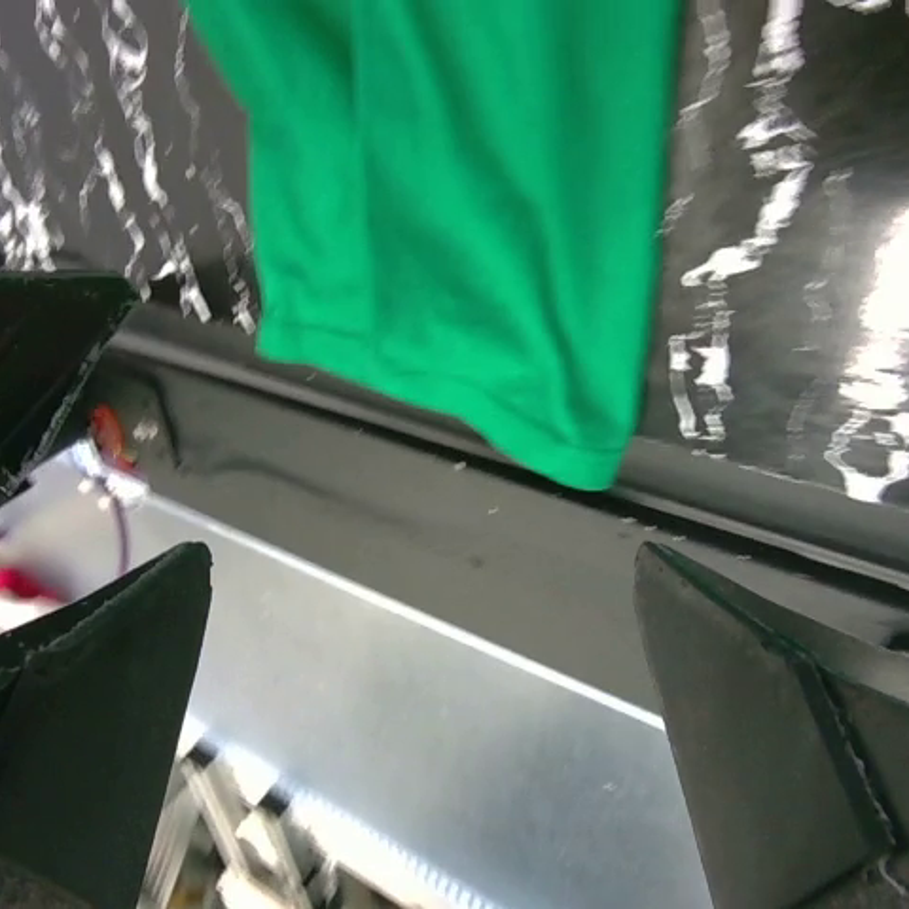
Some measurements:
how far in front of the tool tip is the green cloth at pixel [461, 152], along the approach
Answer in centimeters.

Looks like 16.6 cm.

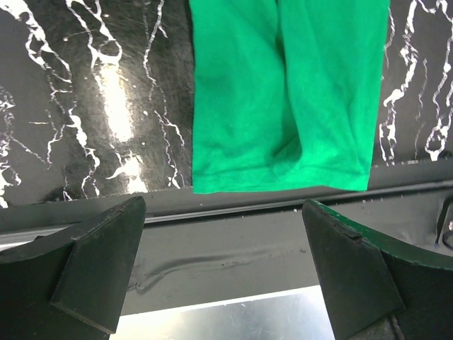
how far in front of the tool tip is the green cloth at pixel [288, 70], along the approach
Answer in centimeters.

Looks like 13.6 cm.

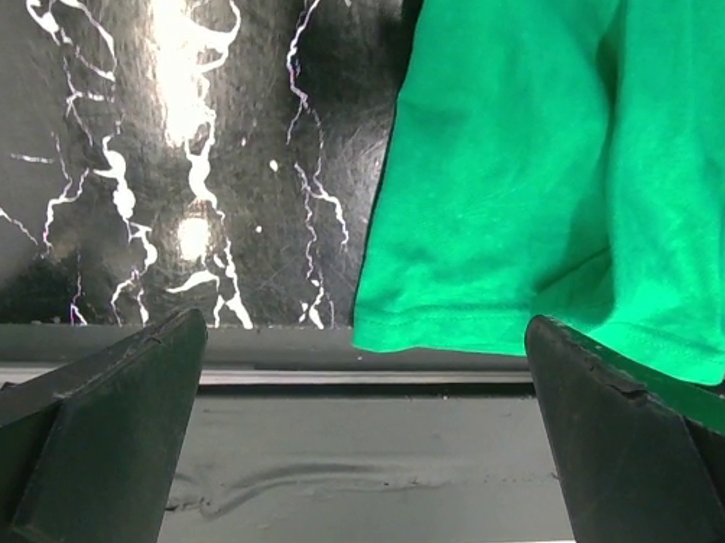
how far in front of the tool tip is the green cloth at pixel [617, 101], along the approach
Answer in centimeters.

Looks like 9.5 cm.

